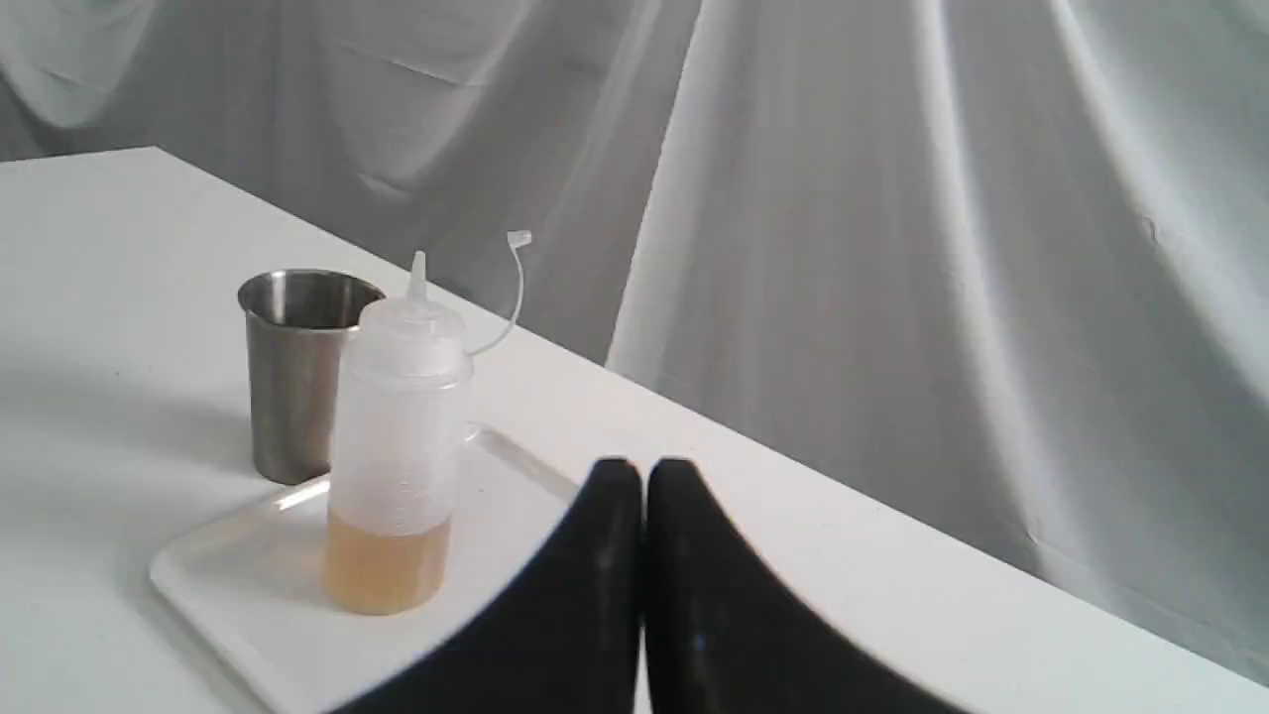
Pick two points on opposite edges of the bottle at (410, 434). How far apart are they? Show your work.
Actual span ≈ 6.7 cm
Edges: (334, 426), (463, 440)
Span in pixels = √((463 − 334)² + (440 − 426)²) = 130 px
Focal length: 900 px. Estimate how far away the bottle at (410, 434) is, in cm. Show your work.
Distance from the camera = focal length × actual span / span in pixels = 900 × 6.7 / 130 = 46.4 cm
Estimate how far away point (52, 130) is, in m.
2.544
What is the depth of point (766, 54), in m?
1.422
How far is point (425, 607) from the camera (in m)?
0.527
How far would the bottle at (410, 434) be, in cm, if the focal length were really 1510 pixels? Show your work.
Distance from the camera = focal length × actual span / span in pixels = 1510 × 6.7 / 130 = 77.8 cm
